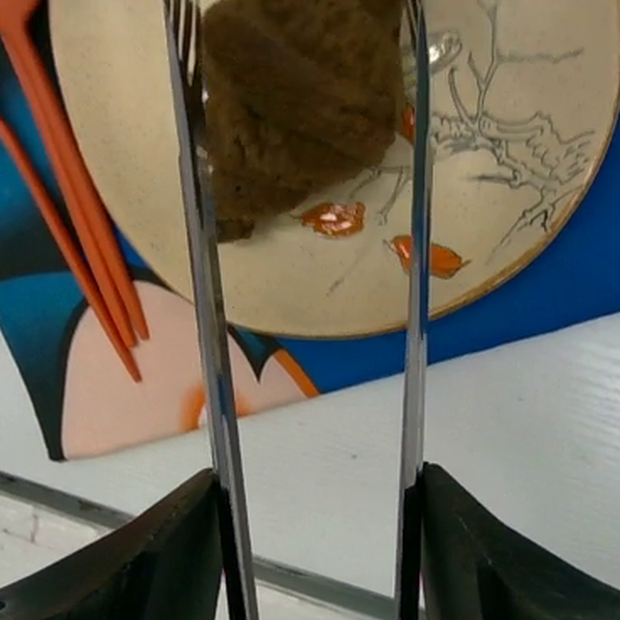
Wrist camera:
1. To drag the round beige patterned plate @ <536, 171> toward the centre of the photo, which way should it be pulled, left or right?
left
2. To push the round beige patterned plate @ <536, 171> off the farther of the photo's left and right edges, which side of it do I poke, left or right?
right
